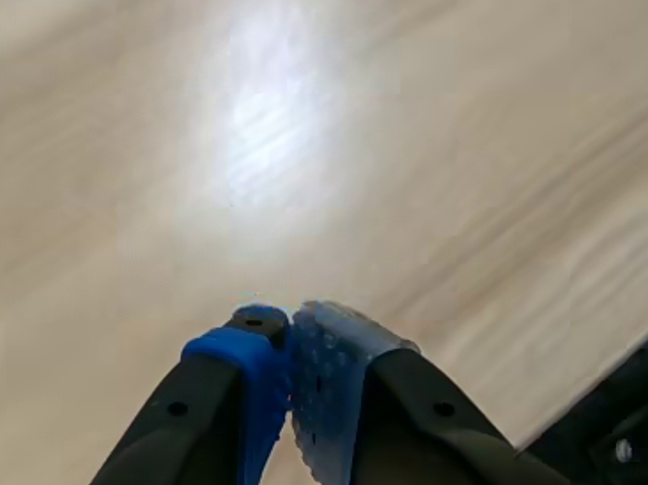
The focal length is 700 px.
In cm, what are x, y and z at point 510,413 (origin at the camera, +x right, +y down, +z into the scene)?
(5.2, 4.9, 20.1)

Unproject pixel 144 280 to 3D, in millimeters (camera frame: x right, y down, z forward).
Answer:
(-54, 11, 203)

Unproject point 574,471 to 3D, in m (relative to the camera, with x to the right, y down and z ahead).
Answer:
(0.146, 0.135, 0.417)

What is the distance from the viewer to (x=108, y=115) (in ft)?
0.739

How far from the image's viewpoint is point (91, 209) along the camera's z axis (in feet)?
0.691

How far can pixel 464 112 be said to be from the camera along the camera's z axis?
9.50 inches

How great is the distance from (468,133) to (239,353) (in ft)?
0.486

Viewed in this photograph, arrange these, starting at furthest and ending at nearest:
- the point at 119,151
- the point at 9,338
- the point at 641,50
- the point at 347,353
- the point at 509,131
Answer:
the point at 641,50
the point at 509,131
the point at 119,151
the point at 9,338
the point at 347,353

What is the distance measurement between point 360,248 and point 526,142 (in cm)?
6.8

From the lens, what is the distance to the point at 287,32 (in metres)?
0.247

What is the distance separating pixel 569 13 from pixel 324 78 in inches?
3.62

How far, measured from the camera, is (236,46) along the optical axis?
0.242m

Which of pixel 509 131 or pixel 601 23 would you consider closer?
pixel 509 131

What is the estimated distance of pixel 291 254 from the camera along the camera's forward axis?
21.3 cm

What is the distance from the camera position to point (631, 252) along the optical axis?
0.227 metres

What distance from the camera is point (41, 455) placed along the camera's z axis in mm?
179

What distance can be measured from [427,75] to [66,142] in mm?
122

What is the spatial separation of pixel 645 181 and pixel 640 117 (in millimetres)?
24

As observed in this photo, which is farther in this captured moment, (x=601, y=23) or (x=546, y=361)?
(x=601, y=23)

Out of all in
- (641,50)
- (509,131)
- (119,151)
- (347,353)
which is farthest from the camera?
(641,50)

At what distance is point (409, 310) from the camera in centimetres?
21.0
